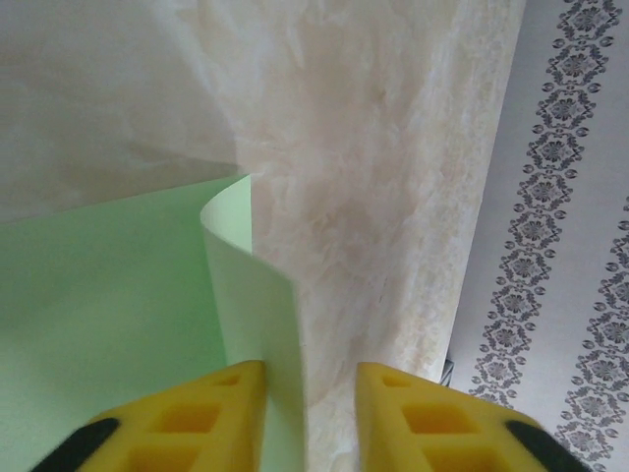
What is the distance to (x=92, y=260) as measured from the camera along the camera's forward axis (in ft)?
0.360

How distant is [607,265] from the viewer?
0.536 meters

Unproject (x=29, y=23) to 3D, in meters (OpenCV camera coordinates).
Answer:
(-0.062, -0.048, 0.086)

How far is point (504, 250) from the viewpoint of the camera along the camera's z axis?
0.606 meters

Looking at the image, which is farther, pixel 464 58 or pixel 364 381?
pixel 464 58

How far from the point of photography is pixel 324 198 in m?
0.205

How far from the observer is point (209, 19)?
4.85 inches

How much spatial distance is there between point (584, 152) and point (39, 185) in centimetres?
64.4

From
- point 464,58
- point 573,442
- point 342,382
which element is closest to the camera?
point 342,382

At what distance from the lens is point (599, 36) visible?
1.703 feet

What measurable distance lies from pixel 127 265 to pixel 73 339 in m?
0.026

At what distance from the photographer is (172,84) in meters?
0.118

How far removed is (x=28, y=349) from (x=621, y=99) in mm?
677

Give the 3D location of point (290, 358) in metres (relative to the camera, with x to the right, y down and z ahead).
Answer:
(-0.004, 0.025, 0.082)

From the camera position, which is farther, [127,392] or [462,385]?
[462,385]

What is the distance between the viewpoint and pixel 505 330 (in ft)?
2.028

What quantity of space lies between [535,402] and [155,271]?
2.211 ft
